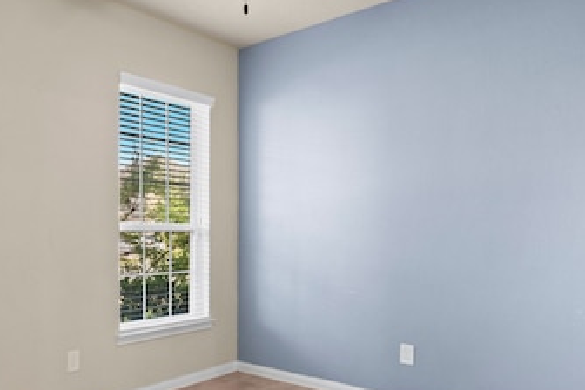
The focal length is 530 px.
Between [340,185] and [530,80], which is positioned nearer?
[530,80]

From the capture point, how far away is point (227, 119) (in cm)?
446

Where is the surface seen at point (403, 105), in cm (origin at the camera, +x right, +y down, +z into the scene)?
(71, -59, 376)

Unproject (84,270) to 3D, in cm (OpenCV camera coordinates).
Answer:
(-132, 48, 321)

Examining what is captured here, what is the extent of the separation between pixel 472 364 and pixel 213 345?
75.1 inches

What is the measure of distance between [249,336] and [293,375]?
19.8 inches

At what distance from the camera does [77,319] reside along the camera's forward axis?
10.3 feet

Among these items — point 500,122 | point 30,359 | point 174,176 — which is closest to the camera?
point 30,359

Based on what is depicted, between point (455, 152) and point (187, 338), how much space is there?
229 cm

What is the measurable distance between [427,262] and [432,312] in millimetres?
322

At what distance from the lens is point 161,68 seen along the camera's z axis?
12.6 ft

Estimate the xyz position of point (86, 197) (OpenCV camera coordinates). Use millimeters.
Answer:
(-1319, 16, 3252)

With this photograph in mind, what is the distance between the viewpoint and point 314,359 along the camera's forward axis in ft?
13.2

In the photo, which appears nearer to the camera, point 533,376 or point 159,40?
point 533,376

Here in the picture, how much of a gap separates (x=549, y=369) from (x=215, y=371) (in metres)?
2.31

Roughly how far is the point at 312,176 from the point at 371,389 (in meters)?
1.58

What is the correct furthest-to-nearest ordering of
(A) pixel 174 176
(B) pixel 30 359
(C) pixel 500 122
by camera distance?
(A) pixel 174 176, (C) pixel 500 122, (B) pixel 30 359

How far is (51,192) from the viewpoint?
3.04 meters

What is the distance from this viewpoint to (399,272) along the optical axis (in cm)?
370

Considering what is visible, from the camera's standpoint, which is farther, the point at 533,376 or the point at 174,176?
the point at 174,176

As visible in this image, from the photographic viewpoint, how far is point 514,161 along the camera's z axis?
3.35 meters

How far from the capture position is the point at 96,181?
3326 millimetres

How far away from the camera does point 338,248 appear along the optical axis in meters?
3.97
